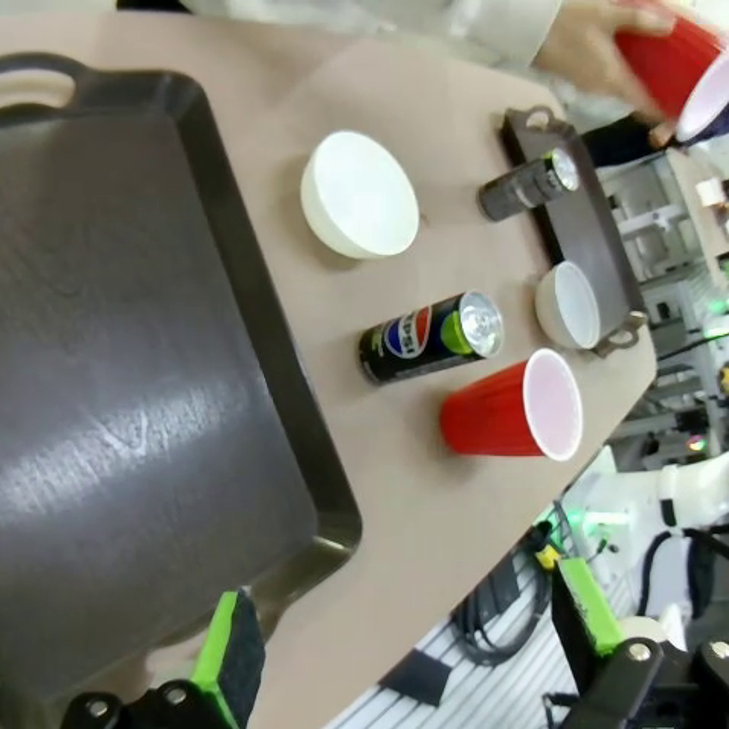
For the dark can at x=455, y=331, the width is 4.9 cm.
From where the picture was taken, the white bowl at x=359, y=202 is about 46.7 cm away.
